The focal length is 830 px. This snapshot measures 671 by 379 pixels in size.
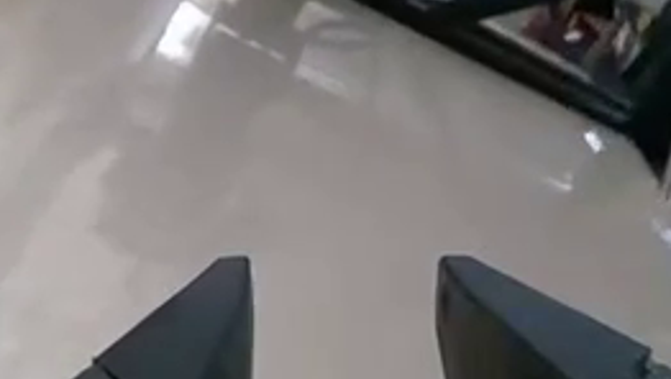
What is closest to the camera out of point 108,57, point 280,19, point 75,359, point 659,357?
point 75,359

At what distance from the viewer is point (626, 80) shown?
0.836 metres

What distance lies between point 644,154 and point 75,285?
24.23 inches

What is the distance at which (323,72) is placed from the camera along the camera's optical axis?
1.841 ft

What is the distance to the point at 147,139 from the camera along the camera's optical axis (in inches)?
15.55

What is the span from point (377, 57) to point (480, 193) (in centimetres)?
15.9

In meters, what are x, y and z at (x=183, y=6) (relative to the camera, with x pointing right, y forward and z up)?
(-0.101, 0.537, 0.121)

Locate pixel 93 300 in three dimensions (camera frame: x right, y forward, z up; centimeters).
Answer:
(-8.9, 29.8, -4.1)

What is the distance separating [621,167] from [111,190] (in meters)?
0.492

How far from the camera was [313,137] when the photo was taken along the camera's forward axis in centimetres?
48.3

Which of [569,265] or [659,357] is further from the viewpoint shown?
[569,265]

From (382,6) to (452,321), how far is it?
0.662 meters

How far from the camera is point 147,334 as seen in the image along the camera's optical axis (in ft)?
0.264

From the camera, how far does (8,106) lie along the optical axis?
361 mm

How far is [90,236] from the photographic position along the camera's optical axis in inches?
12.69

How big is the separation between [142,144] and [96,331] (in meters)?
0.124

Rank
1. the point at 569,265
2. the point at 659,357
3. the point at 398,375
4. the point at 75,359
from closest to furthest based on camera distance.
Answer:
the point at 75,359, the point at 398,375, the point at 659,357, the point at 569,265

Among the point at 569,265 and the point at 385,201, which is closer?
the point at 385,201

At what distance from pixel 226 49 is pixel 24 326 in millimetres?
280

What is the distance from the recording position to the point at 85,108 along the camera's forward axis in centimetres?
38.9

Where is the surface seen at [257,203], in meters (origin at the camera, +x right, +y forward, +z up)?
(-0.039, 0.400, -0.007)

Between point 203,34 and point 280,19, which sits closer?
point 203,34

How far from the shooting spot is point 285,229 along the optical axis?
39.4cm
